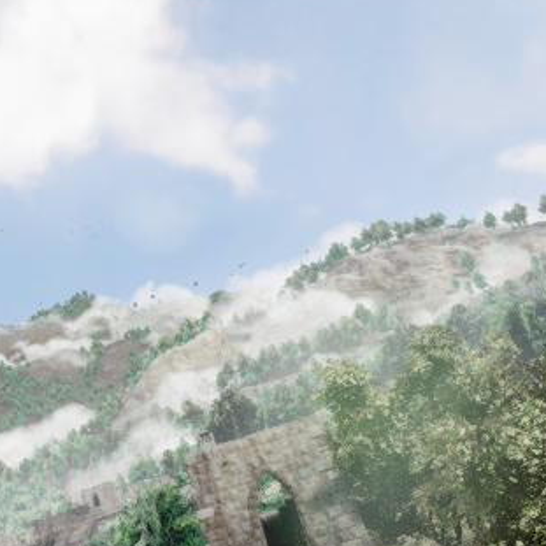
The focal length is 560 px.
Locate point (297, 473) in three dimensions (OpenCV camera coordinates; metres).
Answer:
(0.83, 7.97, 22.22)

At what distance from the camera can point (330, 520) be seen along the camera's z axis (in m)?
21.7

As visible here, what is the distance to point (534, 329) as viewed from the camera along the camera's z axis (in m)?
48.7

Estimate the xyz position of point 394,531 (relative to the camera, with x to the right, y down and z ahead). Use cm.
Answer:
(454, 1017, 2256)

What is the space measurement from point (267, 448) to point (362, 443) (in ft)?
12.8

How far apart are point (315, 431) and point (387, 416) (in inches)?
115

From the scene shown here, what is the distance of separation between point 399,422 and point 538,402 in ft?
38.4

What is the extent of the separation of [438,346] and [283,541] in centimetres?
1210

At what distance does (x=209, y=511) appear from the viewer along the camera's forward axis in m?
22.0

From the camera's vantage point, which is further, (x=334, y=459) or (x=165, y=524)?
(x=165, y=524)

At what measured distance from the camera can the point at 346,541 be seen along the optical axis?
2141 centimetres

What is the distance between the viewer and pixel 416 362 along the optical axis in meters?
22.6

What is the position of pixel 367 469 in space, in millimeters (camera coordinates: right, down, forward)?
(3249, 7174, 20638)

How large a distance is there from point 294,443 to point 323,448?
1167mm

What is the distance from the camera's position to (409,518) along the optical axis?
72.7 ft

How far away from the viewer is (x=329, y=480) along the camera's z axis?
22.0 meters

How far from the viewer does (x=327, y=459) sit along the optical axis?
22.2 m

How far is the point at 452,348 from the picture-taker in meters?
23.0

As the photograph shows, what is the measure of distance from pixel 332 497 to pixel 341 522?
34.9 inches
